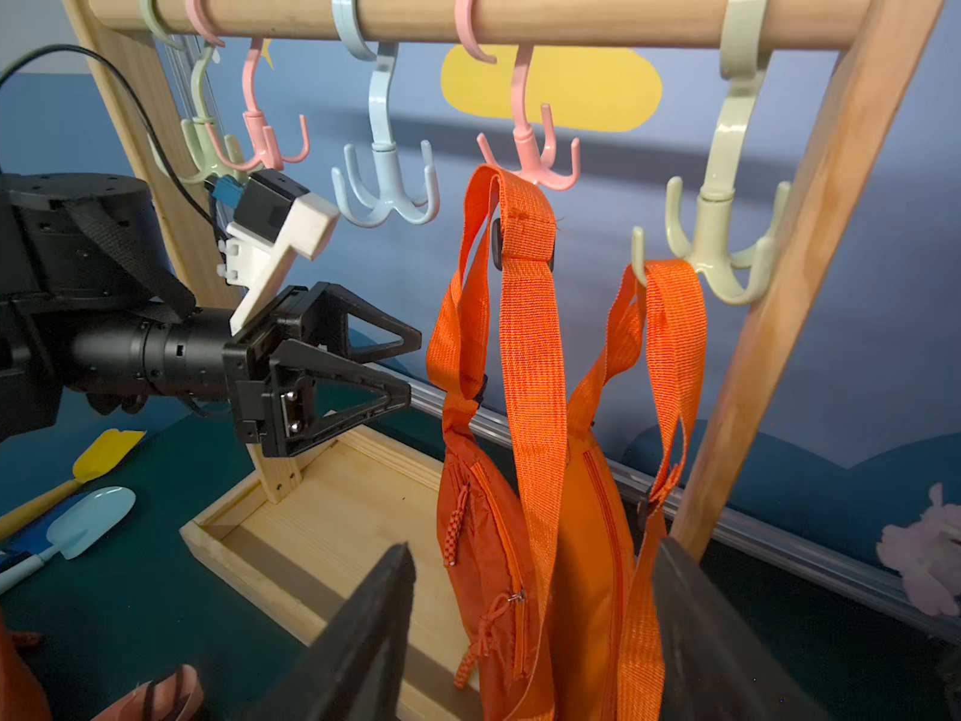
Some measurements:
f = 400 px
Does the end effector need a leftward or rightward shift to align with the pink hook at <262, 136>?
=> Left.
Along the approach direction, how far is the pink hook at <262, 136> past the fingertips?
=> 0.28 m.
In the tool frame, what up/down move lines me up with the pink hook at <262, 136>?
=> Up: 0.08 m.
